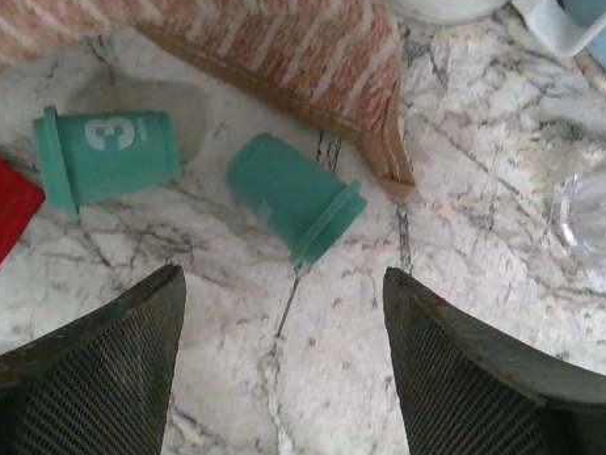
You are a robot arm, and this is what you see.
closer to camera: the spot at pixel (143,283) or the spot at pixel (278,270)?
The spot at pixel (143,283)
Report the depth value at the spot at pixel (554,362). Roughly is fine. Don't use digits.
Eight centimetres
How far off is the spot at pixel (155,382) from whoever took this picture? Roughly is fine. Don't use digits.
Twelve centimetres
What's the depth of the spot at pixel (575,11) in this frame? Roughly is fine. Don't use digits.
Nineteen centimetres
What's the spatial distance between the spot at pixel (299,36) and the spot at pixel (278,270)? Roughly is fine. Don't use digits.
Nine centimetres
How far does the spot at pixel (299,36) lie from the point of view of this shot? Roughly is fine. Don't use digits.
Eighteen centimetres
